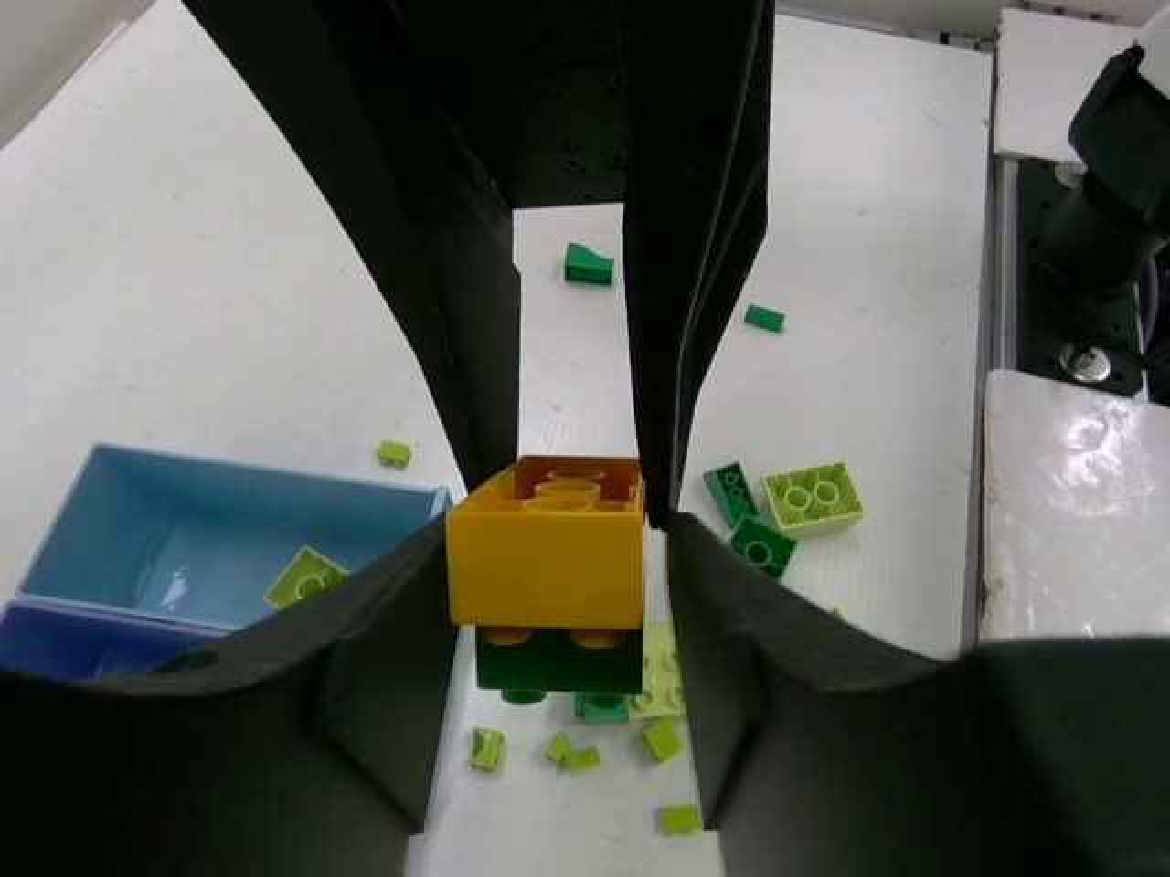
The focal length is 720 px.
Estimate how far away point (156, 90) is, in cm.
55.2
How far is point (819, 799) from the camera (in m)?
0.060
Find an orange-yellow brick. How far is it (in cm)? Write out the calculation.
Location: (521, 567)
Edge pixels: (446, 543), (642, 543)
Size in the image = 642 − 446 = 196 px
True size ≈ 3.1 cm
Depth = focal length × true size ÷ size in the image = 720 × 3.1 ÷ 196 = 11.4 cm
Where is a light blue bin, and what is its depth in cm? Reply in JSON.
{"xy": [169, 538], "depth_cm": 37.5}
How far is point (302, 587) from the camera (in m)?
0.344
